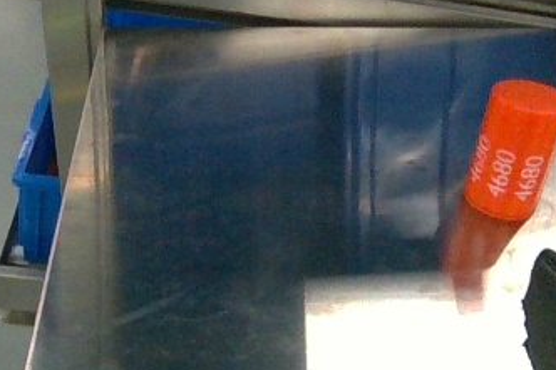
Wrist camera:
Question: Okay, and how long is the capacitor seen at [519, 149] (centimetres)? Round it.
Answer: 10

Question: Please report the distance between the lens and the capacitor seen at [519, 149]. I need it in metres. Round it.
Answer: 0.42

